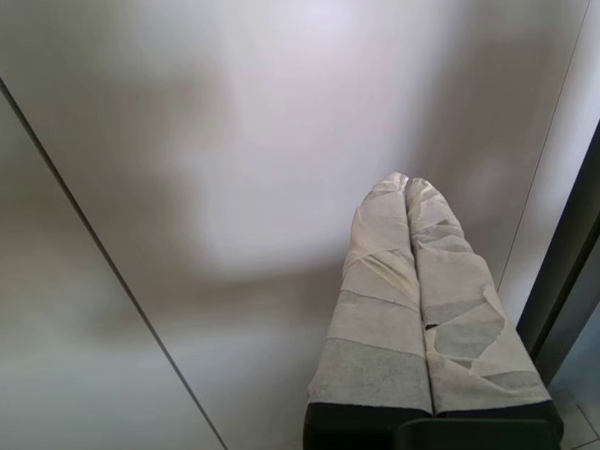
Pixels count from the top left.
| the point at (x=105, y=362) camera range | 56.6 cm |
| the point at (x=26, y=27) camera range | 30.8 cm |
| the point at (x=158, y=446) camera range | 75.5 cm |
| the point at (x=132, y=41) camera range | 32.5 cm |
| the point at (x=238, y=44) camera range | 34.1 cm |
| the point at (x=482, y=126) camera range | 44.8 cm |
